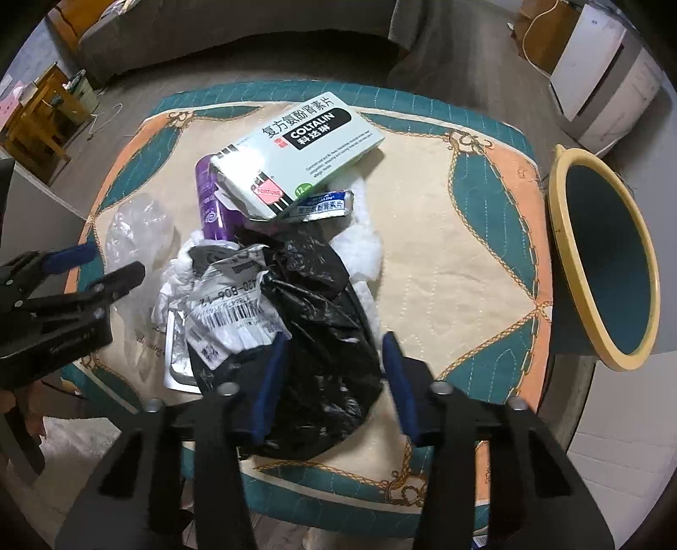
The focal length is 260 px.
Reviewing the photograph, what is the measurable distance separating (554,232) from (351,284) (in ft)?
0.613

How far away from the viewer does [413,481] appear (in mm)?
130

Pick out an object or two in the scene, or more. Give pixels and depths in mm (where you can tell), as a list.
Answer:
- small blue sachet (326,205): 175 mm
- black plastic bag (322,322): 120 mm
- pale green Coltalin medicine box (296,152): 171 mm
- white cabinet (605,81)
- wooden side table (38,119)
- torn barcode label (229,313): 130 mm

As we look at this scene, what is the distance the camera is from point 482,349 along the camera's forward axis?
0.512 ft

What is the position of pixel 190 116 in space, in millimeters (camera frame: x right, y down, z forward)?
(-175, -194, 236)

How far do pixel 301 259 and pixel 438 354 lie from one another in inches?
4.30

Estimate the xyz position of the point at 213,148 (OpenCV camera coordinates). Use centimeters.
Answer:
(-12.6, -13.3, 22.5)

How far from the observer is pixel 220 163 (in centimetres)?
15.8

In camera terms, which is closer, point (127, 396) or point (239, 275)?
point (239, 275)

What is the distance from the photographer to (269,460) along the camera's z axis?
0.146 m

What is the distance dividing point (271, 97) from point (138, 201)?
0.585 feet

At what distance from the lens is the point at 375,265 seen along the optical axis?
0.160m

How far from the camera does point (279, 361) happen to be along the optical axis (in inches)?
3.93

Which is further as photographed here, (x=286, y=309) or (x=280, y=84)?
(x=280, y=84)

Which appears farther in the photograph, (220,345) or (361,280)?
(361,280)

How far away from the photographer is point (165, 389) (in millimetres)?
163

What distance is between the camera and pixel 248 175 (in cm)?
15.9

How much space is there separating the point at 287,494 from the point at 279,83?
15.55 inches
